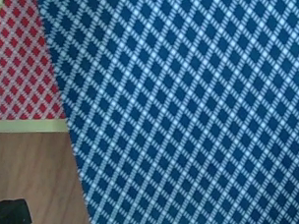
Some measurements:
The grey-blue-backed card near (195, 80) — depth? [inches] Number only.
3.3
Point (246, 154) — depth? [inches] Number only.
3.4
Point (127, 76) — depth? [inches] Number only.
3.3
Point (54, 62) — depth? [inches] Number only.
3.4
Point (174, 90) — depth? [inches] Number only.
3.3
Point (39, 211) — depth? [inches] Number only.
5.6
